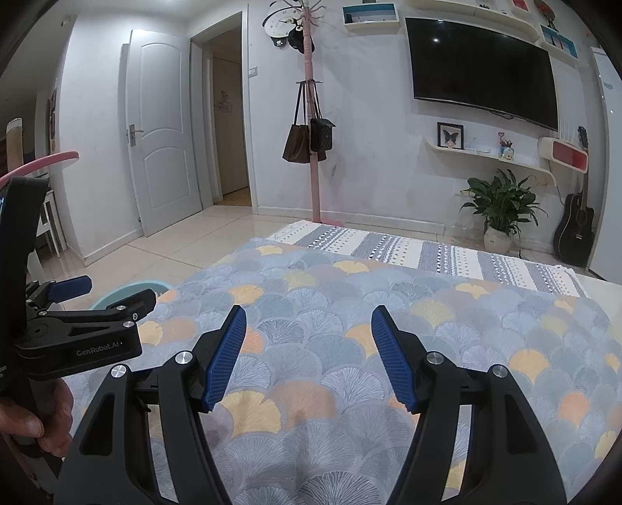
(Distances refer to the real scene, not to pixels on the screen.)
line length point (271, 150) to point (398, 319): 179.8 centimetres.
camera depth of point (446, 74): 98.4 centimetres.
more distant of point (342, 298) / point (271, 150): Point (271, 150).
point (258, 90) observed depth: 157.5 centimetres.
